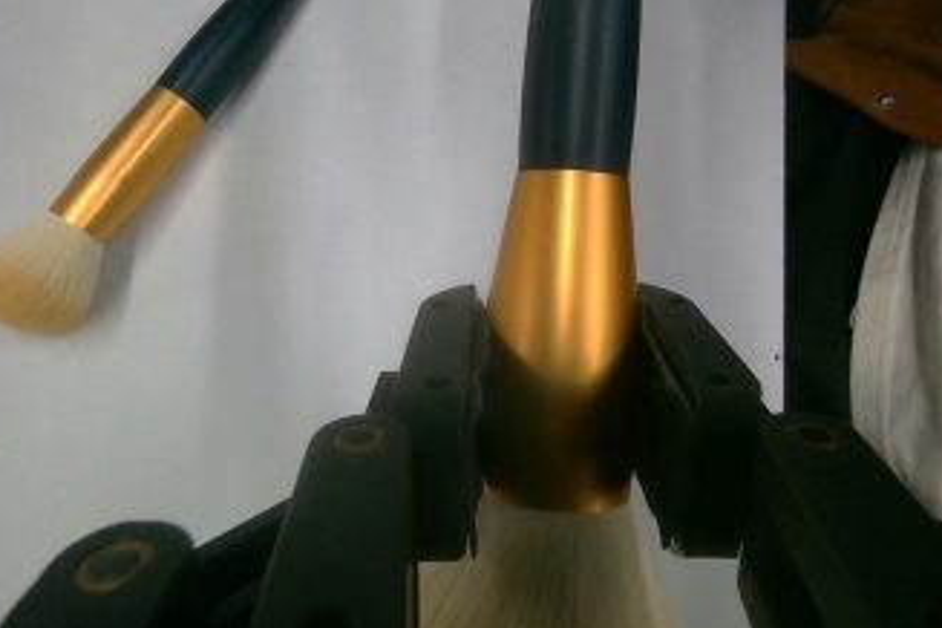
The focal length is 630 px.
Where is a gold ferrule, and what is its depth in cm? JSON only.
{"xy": [113, 185], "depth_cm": 16.8}
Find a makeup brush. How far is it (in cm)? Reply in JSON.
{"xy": [27, 275], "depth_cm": 15.6}
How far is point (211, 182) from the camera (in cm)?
19.0
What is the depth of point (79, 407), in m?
0.175
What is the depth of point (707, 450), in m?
0.068
